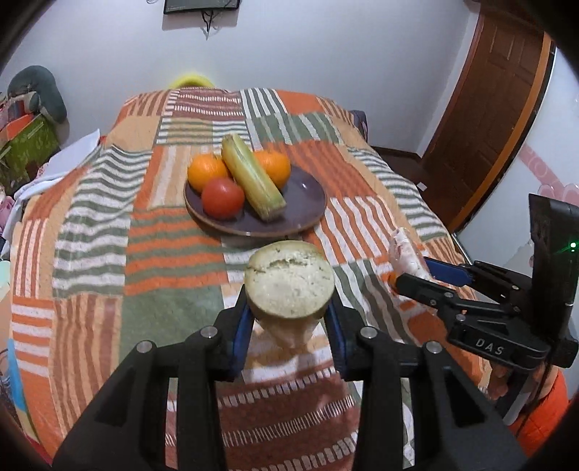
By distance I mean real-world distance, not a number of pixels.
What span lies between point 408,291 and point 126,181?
392mm

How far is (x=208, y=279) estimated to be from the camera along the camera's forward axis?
0.682 feet

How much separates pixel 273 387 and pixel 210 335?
0.390 ft

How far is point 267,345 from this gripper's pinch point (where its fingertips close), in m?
0.081

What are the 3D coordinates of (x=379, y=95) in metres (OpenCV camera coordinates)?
(0.681, -1.065, 1.370)

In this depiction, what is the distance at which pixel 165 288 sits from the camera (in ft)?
0.621

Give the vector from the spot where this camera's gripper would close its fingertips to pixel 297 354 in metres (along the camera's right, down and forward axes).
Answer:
(0.006, 0.071, 0.045)

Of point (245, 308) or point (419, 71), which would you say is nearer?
point (245, 308)

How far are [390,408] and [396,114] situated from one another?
204.6 centimetres

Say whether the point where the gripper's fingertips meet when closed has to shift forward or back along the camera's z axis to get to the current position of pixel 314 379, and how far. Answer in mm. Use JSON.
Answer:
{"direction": "forward", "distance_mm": 30}

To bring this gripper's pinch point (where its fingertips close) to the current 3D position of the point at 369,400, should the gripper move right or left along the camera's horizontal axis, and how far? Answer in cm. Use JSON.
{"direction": "right", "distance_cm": 2.2}

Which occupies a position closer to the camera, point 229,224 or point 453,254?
point 229,224

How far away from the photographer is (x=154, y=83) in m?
0.868

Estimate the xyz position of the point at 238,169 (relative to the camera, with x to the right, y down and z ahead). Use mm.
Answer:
(-60, -74, 244)

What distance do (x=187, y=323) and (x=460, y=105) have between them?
2.314 metres

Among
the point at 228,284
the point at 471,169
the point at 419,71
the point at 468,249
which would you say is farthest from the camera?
the point at 471,169

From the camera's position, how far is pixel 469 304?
0.349ft

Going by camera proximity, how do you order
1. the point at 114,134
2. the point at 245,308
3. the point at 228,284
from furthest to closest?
the point at 114,134 > the point at 228,284 > the point at 245,308

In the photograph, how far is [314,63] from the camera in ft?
3.571

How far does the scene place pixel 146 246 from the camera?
0.212 metres

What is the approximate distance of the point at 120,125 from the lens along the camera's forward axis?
0.328 metres

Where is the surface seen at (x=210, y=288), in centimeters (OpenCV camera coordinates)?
(-7.9, 5.3, 20.2)

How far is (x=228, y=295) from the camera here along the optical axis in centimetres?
20.3

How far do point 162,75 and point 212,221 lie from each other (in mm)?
1246

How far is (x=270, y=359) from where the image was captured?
0.169m

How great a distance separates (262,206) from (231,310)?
16.6 centimetres

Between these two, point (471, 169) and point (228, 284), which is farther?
point (471, 169)
